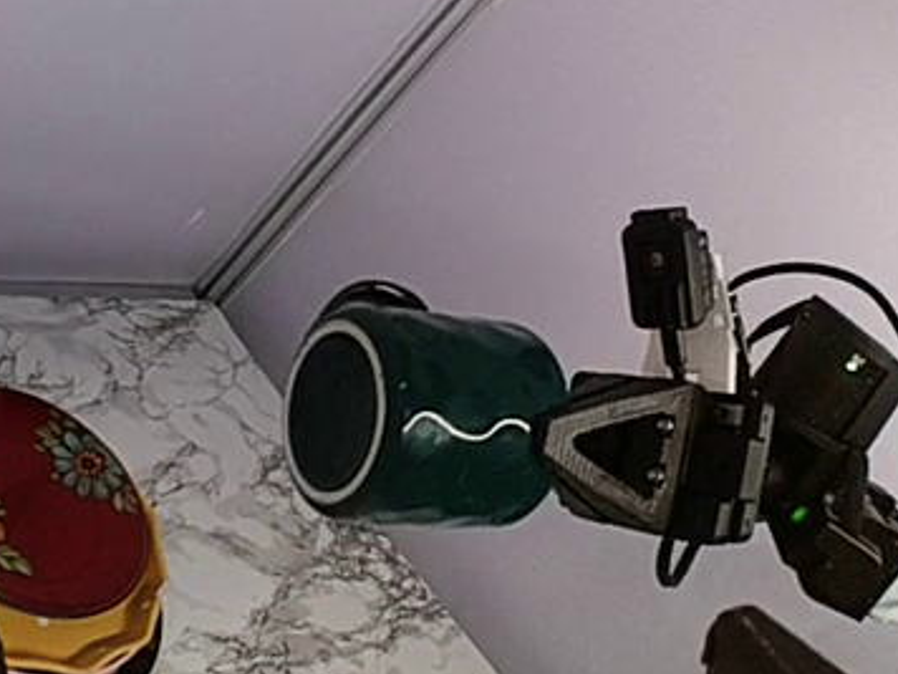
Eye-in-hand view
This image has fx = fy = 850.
If a crop mistakenly cut the dark red floral plate at (31, 503) out of the photo, which half was removed, right or left?
Left
Would pulling the dark red floral plate at (31, 503) to the left bring it closer to the centre of the photo?
No
